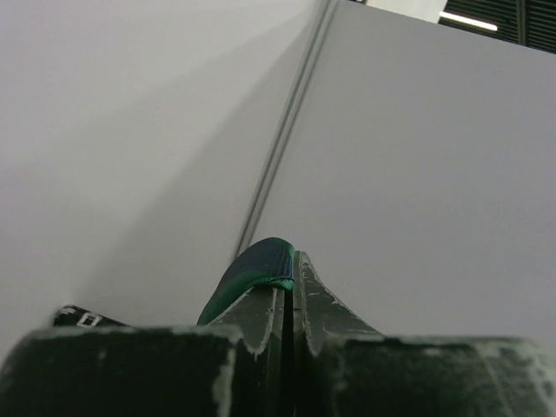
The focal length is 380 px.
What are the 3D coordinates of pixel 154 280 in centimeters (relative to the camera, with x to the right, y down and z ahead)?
(-27.0, 15.7, 83.3)

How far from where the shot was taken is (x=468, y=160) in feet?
2.323

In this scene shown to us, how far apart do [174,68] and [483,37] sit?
0.552m

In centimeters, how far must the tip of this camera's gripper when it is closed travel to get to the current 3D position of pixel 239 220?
84.4

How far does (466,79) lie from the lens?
692mm

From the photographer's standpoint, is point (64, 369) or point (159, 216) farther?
point (159, 216)

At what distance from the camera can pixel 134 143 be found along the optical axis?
62.8 centimetres

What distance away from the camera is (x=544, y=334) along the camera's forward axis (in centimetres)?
66.4

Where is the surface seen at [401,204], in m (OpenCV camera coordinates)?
(0.264, -0.008, 0.789)

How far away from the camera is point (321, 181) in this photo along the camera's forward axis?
888mm

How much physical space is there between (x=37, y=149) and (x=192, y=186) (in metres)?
0.310

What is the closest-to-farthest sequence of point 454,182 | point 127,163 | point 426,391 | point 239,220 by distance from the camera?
point 426,391 → point 127,163 → point 454,182 → point 239,220

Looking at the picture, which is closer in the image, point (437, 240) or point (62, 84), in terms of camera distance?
point (62, 84)

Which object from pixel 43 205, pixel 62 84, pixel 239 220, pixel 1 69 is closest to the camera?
pixel 1 69

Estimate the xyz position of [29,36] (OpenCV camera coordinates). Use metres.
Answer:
(-0.290, -0.200, 0.447)

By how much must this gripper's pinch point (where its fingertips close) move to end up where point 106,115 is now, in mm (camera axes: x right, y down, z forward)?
(-259, -158, 418)

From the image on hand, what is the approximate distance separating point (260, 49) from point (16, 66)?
16.85 inches

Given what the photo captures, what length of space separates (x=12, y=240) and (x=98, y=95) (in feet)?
0.786

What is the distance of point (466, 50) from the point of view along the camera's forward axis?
68.6cm

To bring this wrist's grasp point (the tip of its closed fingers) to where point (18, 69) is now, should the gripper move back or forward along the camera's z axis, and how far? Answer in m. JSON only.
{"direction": "forward", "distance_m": 0.307}

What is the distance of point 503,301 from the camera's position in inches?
27.45

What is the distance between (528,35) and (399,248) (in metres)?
3.976

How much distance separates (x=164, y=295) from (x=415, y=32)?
0.788 m

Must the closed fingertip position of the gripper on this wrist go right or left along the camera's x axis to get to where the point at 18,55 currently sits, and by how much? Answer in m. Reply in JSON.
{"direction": "left", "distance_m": 0.307}

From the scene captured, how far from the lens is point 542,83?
24.68 inches

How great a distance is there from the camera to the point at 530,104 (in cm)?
64.1

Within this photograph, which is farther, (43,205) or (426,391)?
(43,205)
